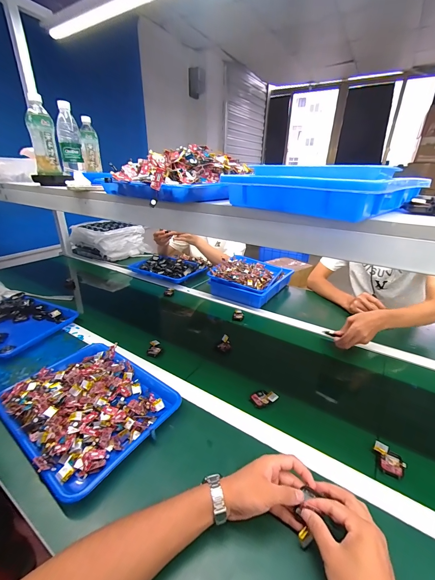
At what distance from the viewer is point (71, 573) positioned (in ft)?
0.926

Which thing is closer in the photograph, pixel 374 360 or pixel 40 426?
pixel 40 426

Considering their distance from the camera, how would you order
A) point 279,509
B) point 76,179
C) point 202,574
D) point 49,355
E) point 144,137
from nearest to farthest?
point 202,574, point 279,509, point 76,179, point 49,355, point 144,137

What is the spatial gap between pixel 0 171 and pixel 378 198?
0.962 metres

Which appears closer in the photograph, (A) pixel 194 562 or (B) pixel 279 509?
(A) pixel 194 562

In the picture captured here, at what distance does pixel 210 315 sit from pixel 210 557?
2.514ft

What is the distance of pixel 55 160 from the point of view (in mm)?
702

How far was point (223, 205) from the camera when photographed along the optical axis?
40.9 centimetres

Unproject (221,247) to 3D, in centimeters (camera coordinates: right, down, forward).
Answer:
(2.0, -21.6, 132.5)

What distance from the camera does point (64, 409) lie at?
0.503 meters

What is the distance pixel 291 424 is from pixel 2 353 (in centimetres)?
72.9

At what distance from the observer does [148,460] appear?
0.459m

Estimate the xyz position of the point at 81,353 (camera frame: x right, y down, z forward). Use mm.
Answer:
(-346, 161, 661)

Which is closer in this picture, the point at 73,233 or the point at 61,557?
the point at 61,557

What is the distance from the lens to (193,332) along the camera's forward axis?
1.379 m

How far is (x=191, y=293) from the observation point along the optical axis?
105.4cm

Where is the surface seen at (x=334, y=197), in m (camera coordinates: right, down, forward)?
(0.129, -0.102, 0.286)

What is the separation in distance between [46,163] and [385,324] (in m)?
1.009

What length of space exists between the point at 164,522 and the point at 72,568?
0.339 ft

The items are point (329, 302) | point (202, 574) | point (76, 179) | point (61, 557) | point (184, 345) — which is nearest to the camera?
point (61, 557)

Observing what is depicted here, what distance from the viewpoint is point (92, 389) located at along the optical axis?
0.552 m

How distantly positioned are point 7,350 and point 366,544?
0.837 metres

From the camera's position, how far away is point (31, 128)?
656 millimetres
